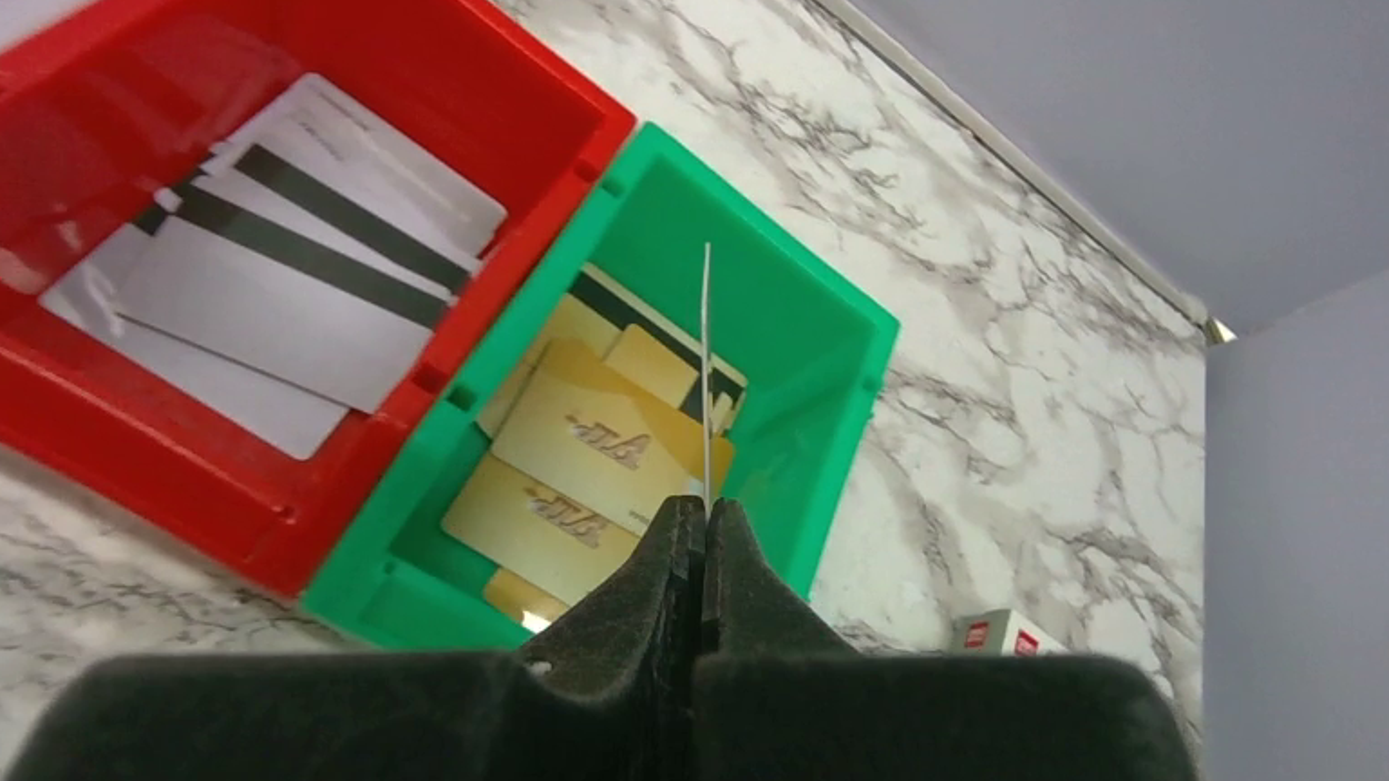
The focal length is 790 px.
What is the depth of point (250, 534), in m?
0.204
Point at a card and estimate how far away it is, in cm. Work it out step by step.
Position in the image: (521, 523)
Opposite edges: (515, 572), (560, 496)
Size in pixels = sqrt((560 - 515)^2 + (572 - 496)^2) = 88 px
Physical size ≈ 3.0 cm
Distance from the camera = focal length * physical size / size in pixels = 790 * 3.0 / 88 = 26.9 cm
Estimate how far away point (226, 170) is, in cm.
25.9
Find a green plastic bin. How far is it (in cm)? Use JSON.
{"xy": [803, 333], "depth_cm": 30.6}
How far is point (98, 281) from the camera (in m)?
0.233
